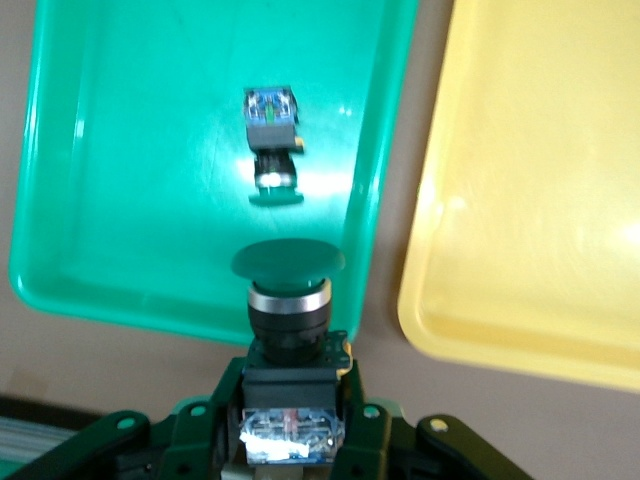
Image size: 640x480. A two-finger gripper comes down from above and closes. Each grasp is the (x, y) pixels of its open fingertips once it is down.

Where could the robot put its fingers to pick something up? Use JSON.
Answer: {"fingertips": [[238, 151], [318, 138]]}

